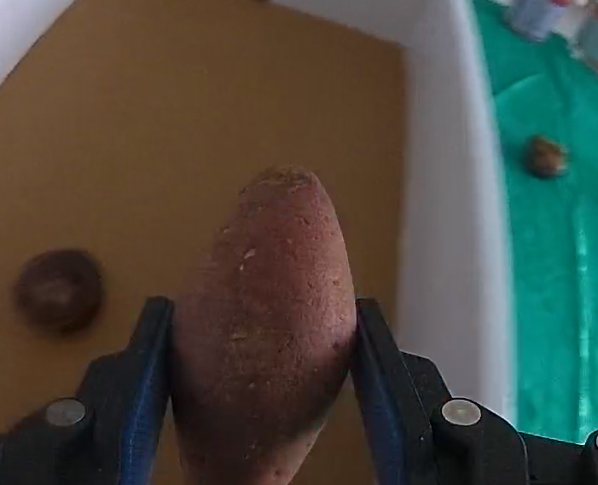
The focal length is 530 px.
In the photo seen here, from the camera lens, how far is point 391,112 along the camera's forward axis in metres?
0.411

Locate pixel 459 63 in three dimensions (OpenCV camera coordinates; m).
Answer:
(0.105, -0.113, 0.315)

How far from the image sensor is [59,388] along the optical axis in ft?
0.764

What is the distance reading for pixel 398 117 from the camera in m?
0.410

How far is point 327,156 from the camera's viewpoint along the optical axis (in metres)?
0.365

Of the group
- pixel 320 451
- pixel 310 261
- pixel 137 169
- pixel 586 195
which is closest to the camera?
pixel 310 261

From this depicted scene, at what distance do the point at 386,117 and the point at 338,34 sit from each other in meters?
0.103

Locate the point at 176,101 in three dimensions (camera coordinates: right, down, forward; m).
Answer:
(-0.086, -0.098, 0.352)

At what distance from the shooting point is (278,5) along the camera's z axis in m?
0.448

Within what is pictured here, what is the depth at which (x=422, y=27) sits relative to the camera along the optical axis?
42.4 cm

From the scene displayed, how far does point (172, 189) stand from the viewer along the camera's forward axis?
0.314m

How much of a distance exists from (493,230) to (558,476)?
0.177 meters

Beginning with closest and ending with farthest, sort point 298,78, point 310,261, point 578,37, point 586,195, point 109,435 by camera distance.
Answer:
point 109,435, point 310,261, point 298,78, point 586,195, point 578,37

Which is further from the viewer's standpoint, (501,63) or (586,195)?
(501,63)

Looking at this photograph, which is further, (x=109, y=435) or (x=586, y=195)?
(x=586, y=195)

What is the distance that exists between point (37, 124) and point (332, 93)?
223 millimetres

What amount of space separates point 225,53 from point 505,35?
1.181ft

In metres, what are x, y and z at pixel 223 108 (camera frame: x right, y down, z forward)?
(-0.053, -0.094, 0.360)

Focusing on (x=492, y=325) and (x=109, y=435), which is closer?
(x=109, y=435)

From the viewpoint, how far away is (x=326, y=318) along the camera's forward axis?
0.104 metres

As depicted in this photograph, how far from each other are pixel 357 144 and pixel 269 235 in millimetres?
284

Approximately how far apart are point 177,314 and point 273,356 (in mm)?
23

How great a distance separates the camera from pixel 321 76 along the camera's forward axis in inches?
16.12
